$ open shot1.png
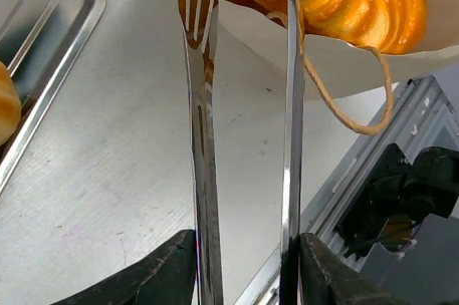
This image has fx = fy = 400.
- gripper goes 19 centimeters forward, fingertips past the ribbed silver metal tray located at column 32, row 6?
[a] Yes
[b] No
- [b] No
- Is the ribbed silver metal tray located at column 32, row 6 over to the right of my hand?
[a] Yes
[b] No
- [b] No
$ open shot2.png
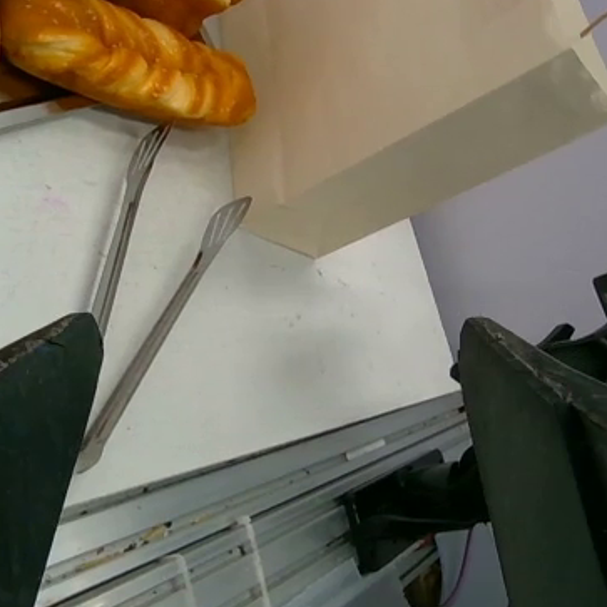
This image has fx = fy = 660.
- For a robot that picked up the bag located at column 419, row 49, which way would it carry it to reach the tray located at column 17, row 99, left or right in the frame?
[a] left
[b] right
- [a] left
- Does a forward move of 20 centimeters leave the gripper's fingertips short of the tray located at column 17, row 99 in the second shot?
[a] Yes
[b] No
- [a] Yes
